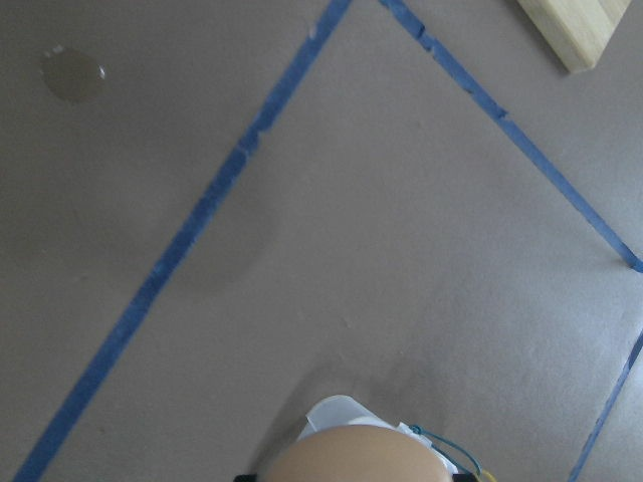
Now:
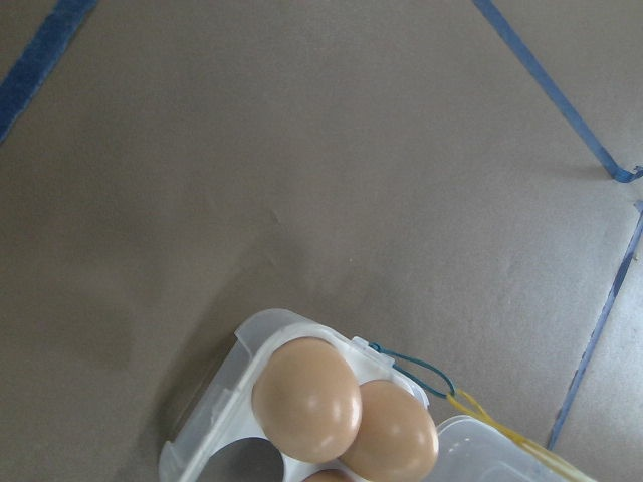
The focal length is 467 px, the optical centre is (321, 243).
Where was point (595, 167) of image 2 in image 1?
[615, 261]
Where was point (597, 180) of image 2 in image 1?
[617, 272]
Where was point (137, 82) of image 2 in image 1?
[255, 236]
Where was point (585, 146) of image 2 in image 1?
[607, 243]
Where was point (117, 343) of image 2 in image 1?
[228, 423]
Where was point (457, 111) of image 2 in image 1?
[495, 228]
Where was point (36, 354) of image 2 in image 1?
[175, 433]
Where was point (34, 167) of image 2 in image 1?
[184, 302]
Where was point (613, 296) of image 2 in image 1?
[628, 369]
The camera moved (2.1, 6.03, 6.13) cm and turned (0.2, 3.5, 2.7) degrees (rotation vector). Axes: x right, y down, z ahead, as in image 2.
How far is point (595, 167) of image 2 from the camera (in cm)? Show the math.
Same point in image 1: (615, 261)
Lens distortion: small
With the camera's turn undone = (615, 261) rotated by (-0.2, -3.5, -2.7) degrees = (577, 249)
Shift in y = 249 − 167 = 82 px
Pixels from centre = 249 − 243 = 6 px
Depth = (focal length × move down − pixels from centre × move ahead) / shift = (467 × 6.03 − 6 × 6.13) / 82 = (2816.01 − 36.78) / 82 = 2779.23 / 82 = 33.9 cm
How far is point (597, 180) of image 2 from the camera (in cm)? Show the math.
Same point in image 1: (617, 272)
Lens distortion: small
With the camera's turn undone = (617, 272) rotated by (-0.2, -3.5, -2.7) degrees = (580, 260)
Shift in y = 260 − 180 = 80 px
Pixels from centre = 260 − 243 = 17 px
Depth = (focal length × move down − pixels from centre × move ahead) / shift = (467 × 6.03 − 17 × 6.13) / 80 = (2816.01 − 104.21) / 80 = 2711.8 / 80 = 33.9 cm
